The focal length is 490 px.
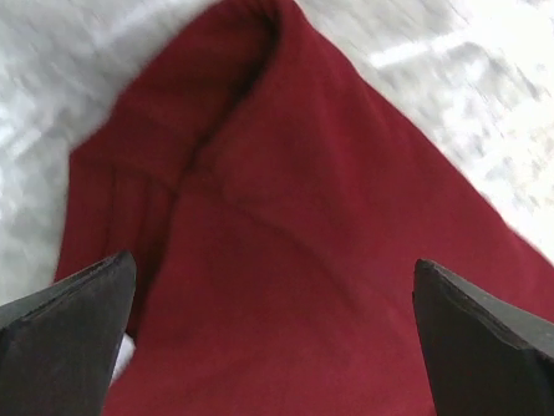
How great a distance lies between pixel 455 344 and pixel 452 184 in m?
0.13

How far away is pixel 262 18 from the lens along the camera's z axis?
164 mm

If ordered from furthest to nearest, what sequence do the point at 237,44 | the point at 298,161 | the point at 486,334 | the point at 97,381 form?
the point at 298,161
the point at 237,44
the point at 97,381
the point at 486,334

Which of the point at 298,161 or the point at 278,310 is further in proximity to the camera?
the point at 278,310

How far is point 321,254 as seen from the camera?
21.2 centimetres

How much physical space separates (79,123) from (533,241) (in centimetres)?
23.6

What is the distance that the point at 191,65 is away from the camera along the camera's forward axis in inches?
6.44

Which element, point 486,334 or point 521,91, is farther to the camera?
point 521,91

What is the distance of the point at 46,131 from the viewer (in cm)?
15.8

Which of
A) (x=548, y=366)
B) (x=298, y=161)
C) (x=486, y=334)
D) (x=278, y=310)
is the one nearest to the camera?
(x=548, y=366)

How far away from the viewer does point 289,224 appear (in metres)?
0.20

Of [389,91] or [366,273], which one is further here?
[366,273]

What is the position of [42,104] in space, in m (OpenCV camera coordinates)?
(-0.074, -0.033, 0.155)

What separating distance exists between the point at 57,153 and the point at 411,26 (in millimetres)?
137

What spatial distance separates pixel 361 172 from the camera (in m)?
0.20

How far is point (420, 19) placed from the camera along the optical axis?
0.19m

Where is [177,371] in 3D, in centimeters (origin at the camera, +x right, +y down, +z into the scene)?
(-4.3, 7.1, 21.0)

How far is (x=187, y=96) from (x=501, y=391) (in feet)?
0.42

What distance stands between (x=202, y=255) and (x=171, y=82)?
0.07m

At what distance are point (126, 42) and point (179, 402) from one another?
0.15m

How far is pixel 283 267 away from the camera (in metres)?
0.21

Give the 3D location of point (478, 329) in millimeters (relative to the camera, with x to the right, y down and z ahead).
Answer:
(40, 24, 96)

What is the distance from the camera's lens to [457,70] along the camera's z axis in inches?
7.96
